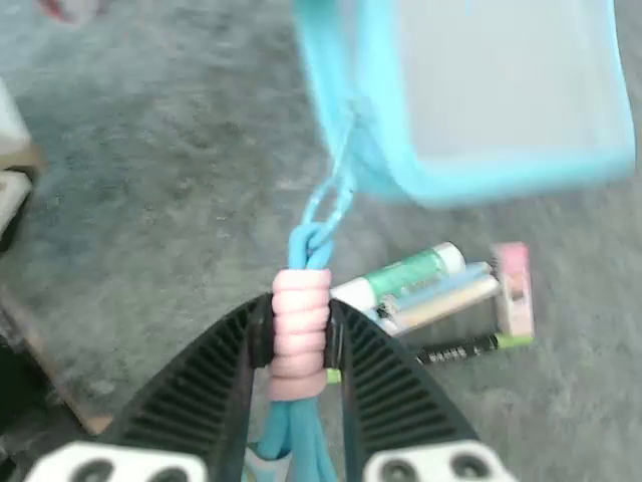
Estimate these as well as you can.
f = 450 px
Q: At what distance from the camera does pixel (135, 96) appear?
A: Relative to the camera, pixel (135, 96) sits at a depth of 0.254 meters.
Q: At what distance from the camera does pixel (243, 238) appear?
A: Relative to the camera, pixel (243, 238) sits at a depth of 0.268 meters.
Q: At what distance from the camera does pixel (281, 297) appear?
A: Relative to the camera, pixel (281, 297) sits at a depth of 0.129 meters.
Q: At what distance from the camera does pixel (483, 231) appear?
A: Relative to the camera, pixel (483, 231) sits at a depth of 0.293 meters.
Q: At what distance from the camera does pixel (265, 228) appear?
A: Relative to the camera, pixel (265, 228) sits at a depth of 0.270 meters.
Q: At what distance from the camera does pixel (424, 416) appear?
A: Relative to the camera, pixel (424, 416) sits at a depth of 0.088 meters.
